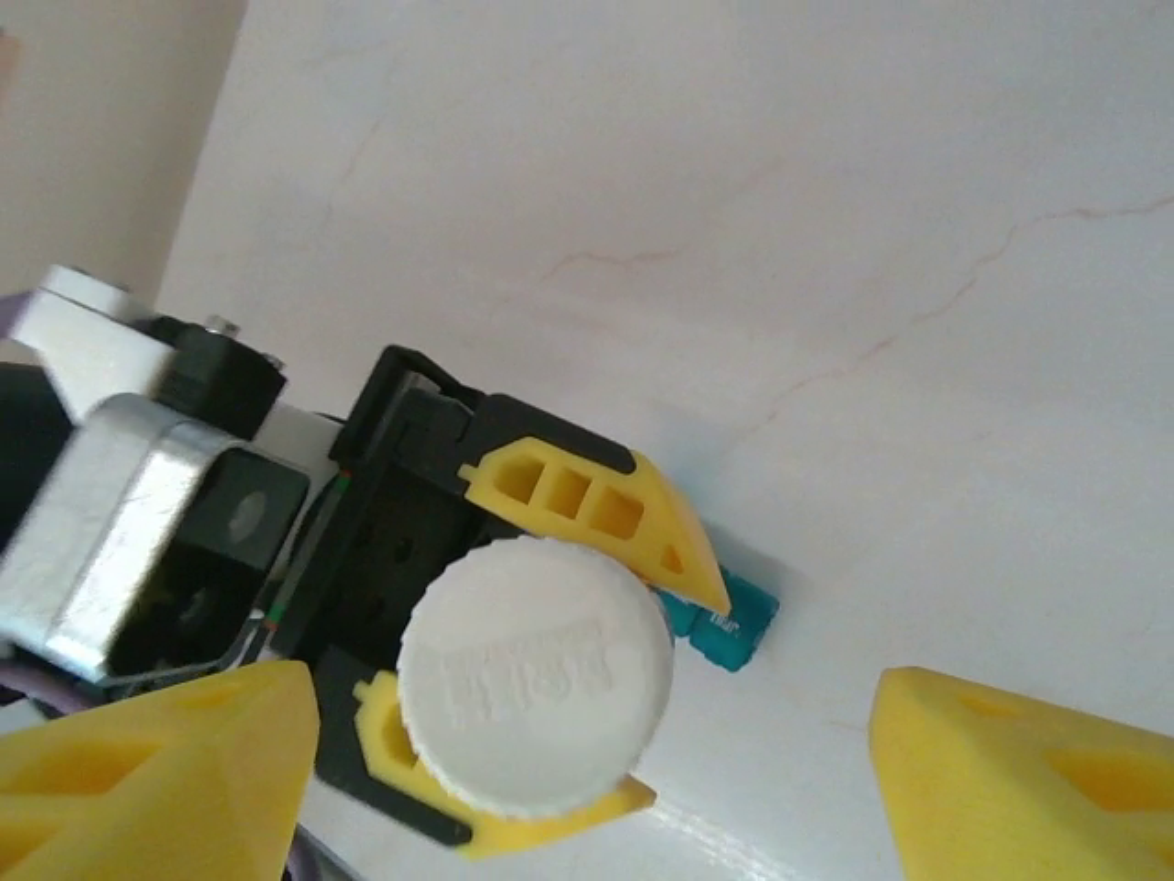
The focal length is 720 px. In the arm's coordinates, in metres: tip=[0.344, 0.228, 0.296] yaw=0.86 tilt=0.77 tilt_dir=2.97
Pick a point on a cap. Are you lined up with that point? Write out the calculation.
Cap: pixel (536, 656)
Where the gripper would land if it went straight down: (633, 683)
Offset right in the image ≈ -0.013 m
Offset up in the image ≈ 0.003 m
Image right, in the arm's axes = (cos(yaw), sin(yaw)) = (cos(0.86), sin(0.86)) = (0.652, 0.758)
Image up, in the arm's axes = (-sin(yaw), cos(yaw)) = (-0.758, 0.652)
Move = offset right × image right + offset up × image up = -0.013 × (0.652, 0.758) + 0.003 × (-0.758, 0.652) = (-0.011, -0.008) m
New position = tip + move = (0.344, 0.228) + (-0.011, -0.008) = (0.333, 0.220) m
Length of the move = √((-0.011)² + (-0.008)²) = 0.014 m
Lined up (within 0.02 m)? 0.014 < 0.02, so yes
